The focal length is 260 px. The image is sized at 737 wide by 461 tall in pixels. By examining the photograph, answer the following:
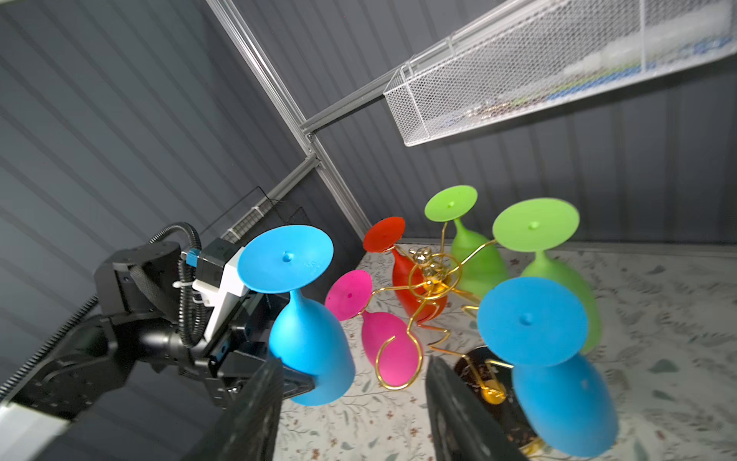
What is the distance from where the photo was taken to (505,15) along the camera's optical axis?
0.39 metres

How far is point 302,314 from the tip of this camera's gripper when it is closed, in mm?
145

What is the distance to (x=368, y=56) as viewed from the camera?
58.0 centimetres

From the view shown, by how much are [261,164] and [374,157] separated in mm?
341

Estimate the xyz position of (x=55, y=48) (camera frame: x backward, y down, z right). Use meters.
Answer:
(-0.507, -0.327, -0.590)

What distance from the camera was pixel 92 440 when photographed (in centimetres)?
53.6

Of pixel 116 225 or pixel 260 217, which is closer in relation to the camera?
pixel 116 225

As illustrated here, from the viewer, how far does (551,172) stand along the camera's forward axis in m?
0.52

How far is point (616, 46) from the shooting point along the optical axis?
11.90 inches

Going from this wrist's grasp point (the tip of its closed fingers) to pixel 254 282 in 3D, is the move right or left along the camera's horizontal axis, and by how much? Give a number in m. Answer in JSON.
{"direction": "left", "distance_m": 0.070}

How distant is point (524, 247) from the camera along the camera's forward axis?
25.6 cm

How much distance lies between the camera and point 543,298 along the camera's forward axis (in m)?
0.21

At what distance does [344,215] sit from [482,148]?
0.55 metres

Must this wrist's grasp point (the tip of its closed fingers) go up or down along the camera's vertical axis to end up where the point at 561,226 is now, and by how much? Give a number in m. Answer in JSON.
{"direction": "up", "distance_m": 0.049}

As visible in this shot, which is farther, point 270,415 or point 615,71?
point 615,71

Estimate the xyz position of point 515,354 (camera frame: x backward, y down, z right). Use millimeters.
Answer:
(-194, 91, 121)

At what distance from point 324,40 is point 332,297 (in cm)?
56.8

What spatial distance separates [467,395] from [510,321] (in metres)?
0.17

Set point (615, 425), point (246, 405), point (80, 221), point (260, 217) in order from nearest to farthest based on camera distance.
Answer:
point (246, 405), point (615, 425), point (80, 221), point (260, 217)

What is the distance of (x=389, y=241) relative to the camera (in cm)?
39.7

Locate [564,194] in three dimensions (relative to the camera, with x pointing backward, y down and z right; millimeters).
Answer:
(-534, -58, 435)

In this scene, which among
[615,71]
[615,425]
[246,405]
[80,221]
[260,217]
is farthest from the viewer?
[260,217]

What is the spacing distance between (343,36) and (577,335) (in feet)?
2.12

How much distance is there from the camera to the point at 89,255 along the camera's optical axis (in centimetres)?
53.5

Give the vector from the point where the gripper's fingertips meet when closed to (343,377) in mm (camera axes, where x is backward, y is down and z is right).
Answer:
(-161, 90, -10)

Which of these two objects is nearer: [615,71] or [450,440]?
[450,440]

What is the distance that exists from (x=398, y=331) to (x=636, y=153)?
479 millimetres
